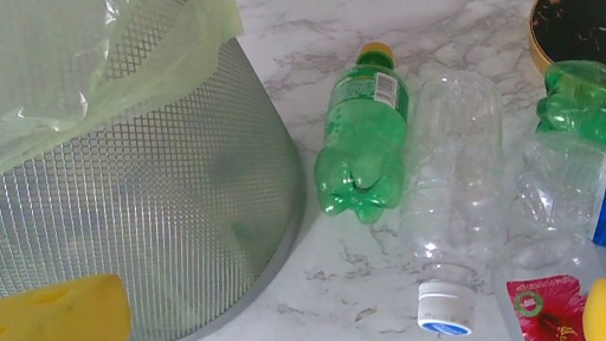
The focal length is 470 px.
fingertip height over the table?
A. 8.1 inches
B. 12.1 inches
A. 8.1 inches

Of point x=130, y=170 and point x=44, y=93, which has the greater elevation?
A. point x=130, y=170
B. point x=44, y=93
B. point x=44, y=93

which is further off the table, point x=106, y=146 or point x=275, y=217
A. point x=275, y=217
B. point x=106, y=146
B. point x=106, y=146

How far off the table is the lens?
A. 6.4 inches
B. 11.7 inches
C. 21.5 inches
B. 11.7 inches

